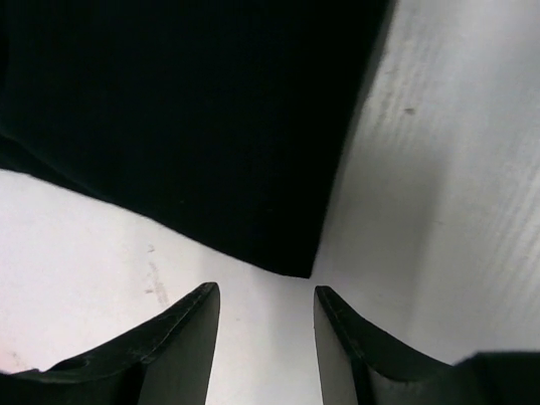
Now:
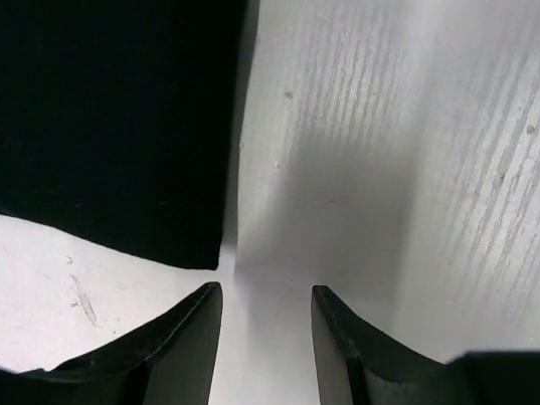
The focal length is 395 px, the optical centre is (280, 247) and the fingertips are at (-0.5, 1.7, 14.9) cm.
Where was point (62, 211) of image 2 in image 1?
[160, 203]
